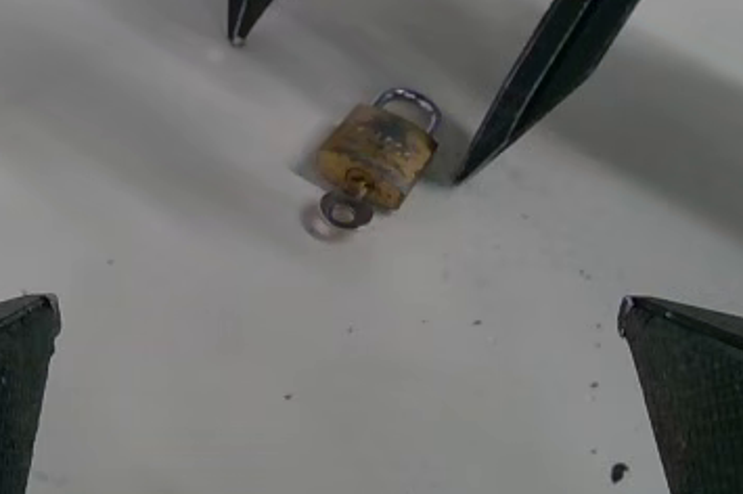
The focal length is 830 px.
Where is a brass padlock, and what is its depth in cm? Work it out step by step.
Location: (375, 158)
Edges: (334, 130), (413, 185)
Size in pixels = sqrt((413 - 334)^2 + (185 - 130)^2) = 96 px
Real size ≈ 2.4 cm
Distance = focal length * real size / size in pixels = 830 * 2.4 / 96 = 20.8 cm
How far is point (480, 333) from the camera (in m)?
0.178
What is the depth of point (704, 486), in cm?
8.5
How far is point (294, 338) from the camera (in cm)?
16.8
